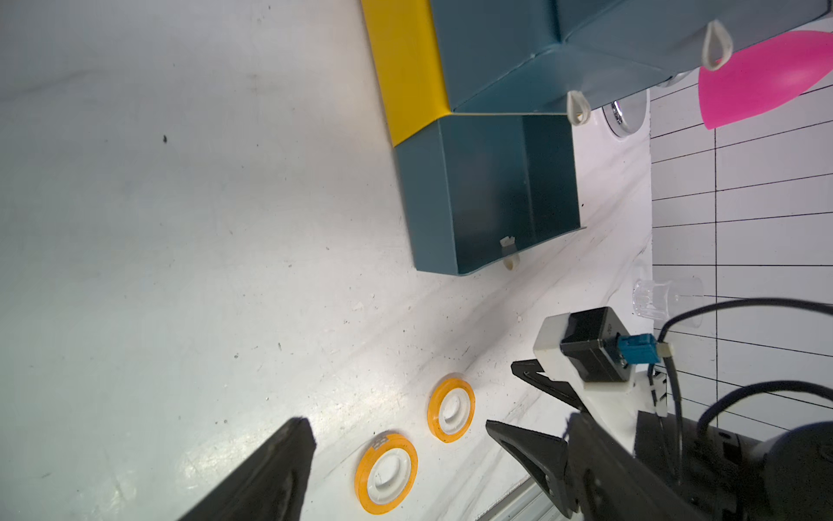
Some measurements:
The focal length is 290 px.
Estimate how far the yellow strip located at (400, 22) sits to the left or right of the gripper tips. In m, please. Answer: left: 0.019
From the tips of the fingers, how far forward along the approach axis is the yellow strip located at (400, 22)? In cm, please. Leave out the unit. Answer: 18.0
